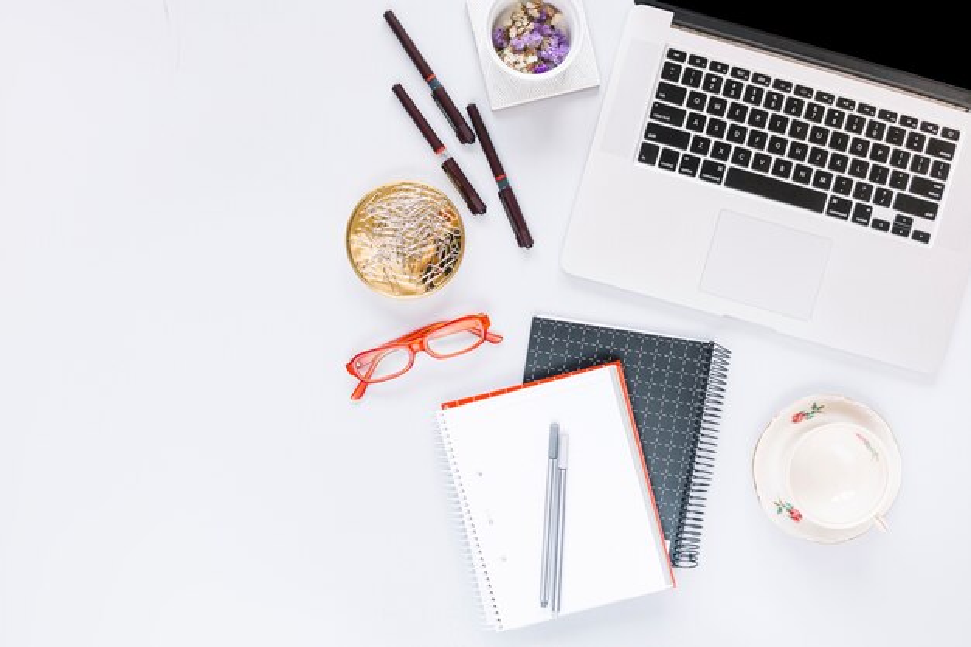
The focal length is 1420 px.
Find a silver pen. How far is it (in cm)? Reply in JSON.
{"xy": [549, 511], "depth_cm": 128.4}
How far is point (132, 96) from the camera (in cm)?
131.7
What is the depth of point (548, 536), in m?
1.282
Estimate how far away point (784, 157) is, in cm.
126.3
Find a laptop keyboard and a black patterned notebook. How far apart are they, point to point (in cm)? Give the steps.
Laptop keyboard: pixel (799, 145), depth ≈ 126.2 cm
Black patterned notebook: pixel (656, 407), depth ≈ 129.6 cm
Gap in the image plane ≈ 26.5 cm
Depth gap = 129.6 - 126.2 = 3.4 cm
Total distance = √(gap in the image plane² + depth gap²) = √(26.5² + 3.4²) = 26.7 cm
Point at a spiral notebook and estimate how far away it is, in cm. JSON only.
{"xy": [518, 495], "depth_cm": 129.2}
